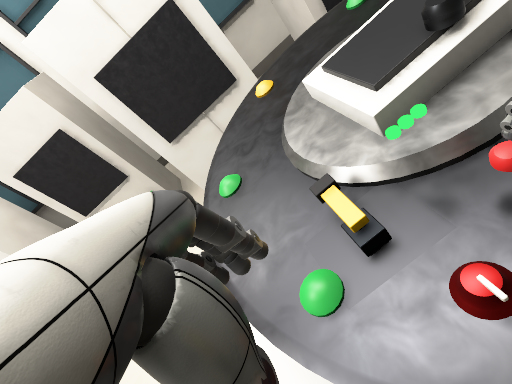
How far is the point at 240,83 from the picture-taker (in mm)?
1983

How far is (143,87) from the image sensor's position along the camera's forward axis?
70.61 inches

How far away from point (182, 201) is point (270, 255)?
0.437m

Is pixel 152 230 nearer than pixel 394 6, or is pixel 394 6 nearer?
pixel 152 230

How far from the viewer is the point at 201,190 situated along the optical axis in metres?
2.737

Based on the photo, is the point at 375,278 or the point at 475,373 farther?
the point at 375,278

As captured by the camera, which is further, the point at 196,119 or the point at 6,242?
the point at 6,242

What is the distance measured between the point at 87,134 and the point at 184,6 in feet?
3.827

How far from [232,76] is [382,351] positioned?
6.107 ft

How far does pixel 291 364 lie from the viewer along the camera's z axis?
569 mm

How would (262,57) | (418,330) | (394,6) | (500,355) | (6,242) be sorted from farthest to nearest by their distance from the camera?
1. (262,57)
2. (6,242)
3. (394,6)
4. (418,330)
5. (500,355)

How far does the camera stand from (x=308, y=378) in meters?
0.534

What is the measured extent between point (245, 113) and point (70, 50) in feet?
4.206

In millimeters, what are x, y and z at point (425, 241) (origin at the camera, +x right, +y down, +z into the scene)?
(225, 66, 391)

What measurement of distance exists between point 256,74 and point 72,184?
2.234 meters

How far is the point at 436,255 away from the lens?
374 mm

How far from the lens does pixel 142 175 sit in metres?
2.477

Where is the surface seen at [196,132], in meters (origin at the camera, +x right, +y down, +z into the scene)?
(-0.417, -0.417, 2.063)

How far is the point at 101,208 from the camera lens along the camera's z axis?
8.251 feet

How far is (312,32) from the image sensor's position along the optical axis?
3.261ft

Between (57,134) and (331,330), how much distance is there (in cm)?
235.4

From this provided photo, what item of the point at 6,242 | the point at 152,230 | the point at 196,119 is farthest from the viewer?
the point at 6,242

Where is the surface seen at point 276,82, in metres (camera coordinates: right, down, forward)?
(0.066, -0.350, 0.942)
